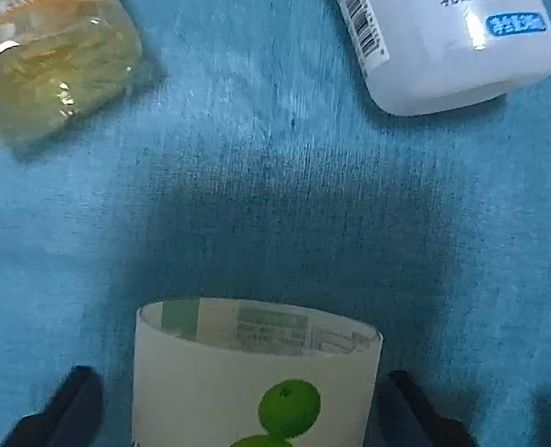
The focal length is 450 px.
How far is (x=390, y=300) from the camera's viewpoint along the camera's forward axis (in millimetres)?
147

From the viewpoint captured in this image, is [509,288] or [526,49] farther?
[509,288]

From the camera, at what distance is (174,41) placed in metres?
0.139

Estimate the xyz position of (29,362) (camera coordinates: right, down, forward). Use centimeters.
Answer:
(-8.5, 4.7, 13.4)

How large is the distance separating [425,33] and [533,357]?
132 mm

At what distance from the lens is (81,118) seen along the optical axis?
136mm

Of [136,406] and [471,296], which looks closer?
[136,406]

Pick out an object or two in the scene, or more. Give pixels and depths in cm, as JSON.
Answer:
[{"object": "teal woven cloth", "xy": [217, 175], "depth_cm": 14.1}]

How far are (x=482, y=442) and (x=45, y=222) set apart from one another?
184mm

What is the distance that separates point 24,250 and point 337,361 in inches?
4.33

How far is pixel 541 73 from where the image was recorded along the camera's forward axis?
0.333 feet

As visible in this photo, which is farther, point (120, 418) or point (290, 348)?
point (120, 418)

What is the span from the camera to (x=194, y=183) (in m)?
0.140

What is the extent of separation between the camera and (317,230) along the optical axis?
5.67 inches

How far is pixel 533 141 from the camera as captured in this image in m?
0.153

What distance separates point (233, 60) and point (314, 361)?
10.1 centimetres

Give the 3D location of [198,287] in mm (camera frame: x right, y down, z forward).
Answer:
(-24, 20, 140)

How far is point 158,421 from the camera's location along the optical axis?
8.6cm
